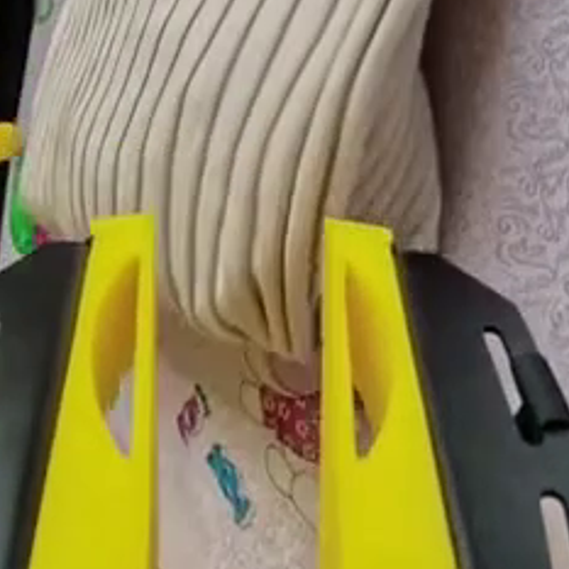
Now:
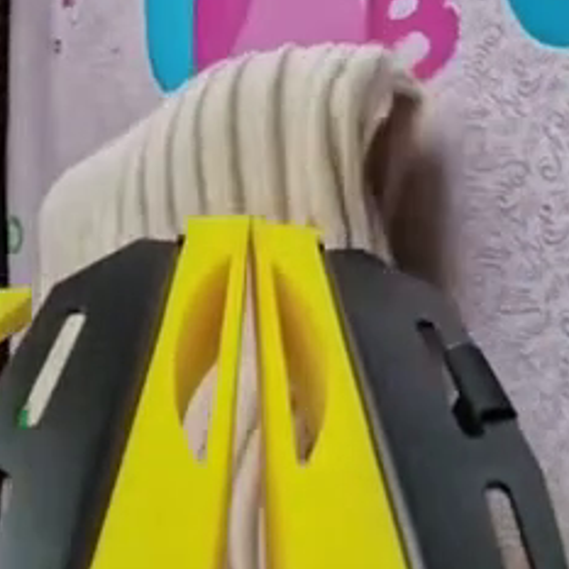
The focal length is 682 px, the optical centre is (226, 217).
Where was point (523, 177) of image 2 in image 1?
out of view
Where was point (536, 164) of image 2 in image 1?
out of view
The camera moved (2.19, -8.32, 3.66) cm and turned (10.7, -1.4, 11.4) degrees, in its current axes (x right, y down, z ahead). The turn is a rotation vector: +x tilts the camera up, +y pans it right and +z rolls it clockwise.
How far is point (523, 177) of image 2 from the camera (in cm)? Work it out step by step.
In image 1: out of view, so can't triangulate
Depth ≈ 19.9 cm
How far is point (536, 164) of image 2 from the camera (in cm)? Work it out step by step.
In image 1: out of view, so can't triangulate
Depth ≈ 19.5 cm
